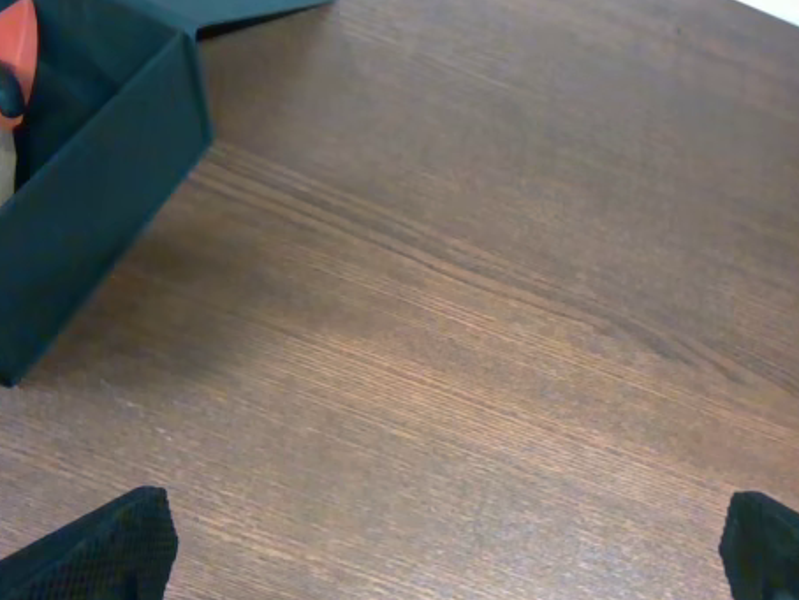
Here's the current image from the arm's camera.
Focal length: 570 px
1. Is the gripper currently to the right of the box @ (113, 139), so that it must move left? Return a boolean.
True
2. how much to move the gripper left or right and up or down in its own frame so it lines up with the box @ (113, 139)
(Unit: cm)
Left 15.9cm; up 3.4cm
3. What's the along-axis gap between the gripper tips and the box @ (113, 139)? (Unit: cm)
20.4cm
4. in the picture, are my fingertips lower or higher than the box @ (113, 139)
Lower
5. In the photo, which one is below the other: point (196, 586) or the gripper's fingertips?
Point (196, 586)
